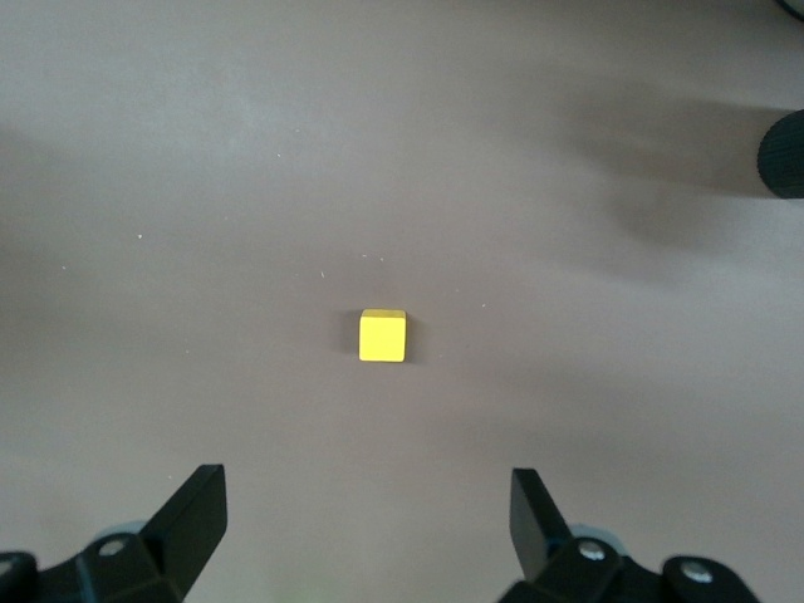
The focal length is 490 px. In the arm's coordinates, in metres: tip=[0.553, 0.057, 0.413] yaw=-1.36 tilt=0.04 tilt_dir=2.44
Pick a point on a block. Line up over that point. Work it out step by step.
Block: pixel (381, 336)
Where the gripper would land: (402, 305)
Offset right in the picture ≈ -0.022 m
Offset up in the picture ≈ -0.026 m
Picture right, in the arm's axes = (cos(yaw), sin(yaw)) = (cos(-1.36), sin(-1.36)) = (0.209, -0.978)
Picture up, in the arm's axes = (-sin(yaw), cos(yaw)) = (0.978, 0.209)
Move = offset right × picture right + offset up × picture up = -0.022 × (0.209, -0.978) + (-0.026) × (0.978, 0.209) = (-0.030, 0.016) m
Goal = tip + move = (0.553, 0.057) + (-0.030, 0.016) = (0.523, 0.073) m
Length of the move = √((-0.030)² + 0.016²) = 0.034 m
Lined up before the move (within 0.02 m)? 0.034 ≥ 0.02, so no
